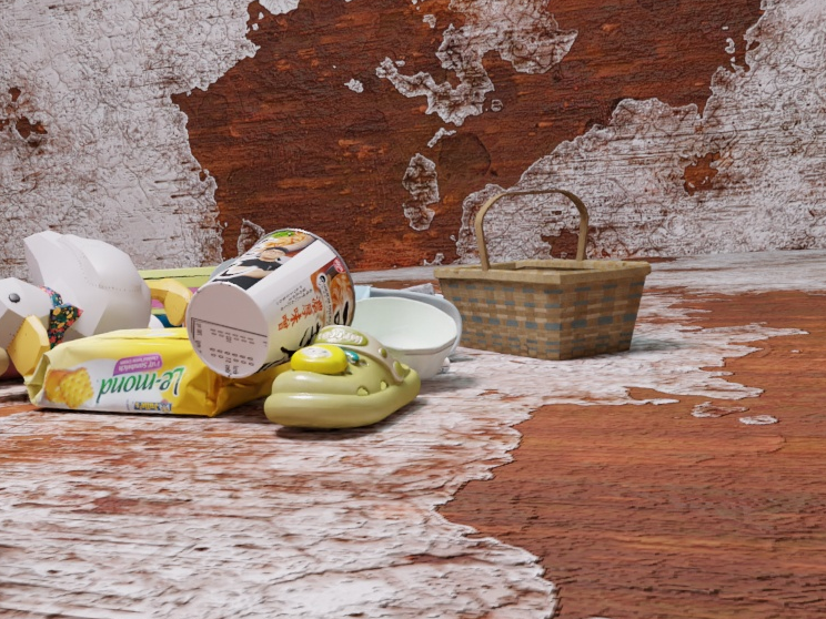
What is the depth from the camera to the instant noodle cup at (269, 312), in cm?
91.1
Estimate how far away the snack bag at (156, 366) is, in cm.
101.9
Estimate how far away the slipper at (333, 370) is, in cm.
87.5
